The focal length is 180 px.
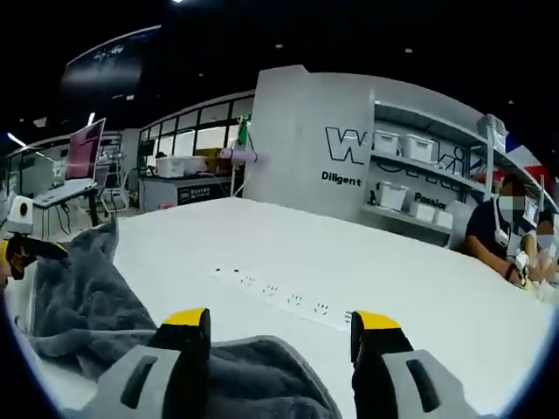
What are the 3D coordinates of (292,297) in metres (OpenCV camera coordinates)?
(0.017, 0.111, 0.270)

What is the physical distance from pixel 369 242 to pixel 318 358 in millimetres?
474

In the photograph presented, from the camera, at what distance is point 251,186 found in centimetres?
275.7

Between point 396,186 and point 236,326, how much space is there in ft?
6.514

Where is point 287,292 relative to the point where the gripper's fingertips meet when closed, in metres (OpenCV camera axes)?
(-0.001, 0.052, 0.151)

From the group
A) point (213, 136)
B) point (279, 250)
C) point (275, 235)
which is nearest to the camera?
point (279, 250)

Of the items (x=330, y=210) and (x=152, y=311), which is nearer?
(x=152, y=311)

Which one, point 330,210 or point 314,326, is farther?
point 330,210

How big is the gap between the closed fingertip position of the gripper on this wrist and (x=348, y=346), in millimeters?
127

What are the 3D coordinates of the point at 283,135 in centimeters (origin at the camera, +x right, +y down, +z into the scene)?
(3.5, -127.4, 240.5)

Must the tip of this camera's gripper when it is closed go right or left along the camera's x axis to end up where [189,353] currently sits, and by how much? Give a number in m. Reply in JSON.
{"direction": "left", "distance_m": 0.051}

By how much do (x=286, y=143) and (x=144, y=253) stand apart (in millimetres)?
2469

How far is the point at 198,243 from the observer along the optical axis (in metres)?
0.405

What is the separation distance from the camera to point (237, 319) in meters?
0.209

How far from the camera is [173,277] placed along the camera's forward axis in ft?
0.872

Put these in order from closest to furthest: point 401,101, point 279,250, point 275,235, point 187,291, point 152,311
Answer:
point 152,311, point 187,291, point 279,250, point 275,235, point 401,101

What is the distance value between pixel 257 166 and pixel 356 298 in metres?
2.615

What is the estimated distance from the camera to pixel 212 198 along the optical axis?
2.351 m

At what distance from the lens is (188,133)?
3.825 m

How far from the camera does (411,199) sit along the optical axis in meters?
1.942

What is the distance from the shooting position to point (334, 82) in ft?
6.375

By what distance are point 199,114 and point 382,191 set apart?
4.231 metres

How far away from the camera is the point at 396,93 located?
1.662 metres

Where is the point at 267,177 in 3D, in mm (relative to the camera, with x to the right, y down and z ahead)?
(-194, -700, 2642)

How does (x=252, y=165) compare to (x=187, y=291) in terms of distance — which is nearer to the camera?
(x=187, y=291)

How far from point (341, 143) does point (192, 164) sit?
1972mm

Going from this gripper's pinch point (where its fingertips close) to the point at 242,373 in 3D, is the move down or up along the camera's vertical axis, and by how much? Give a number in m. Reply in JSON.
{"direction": "down", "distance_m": 0.085}
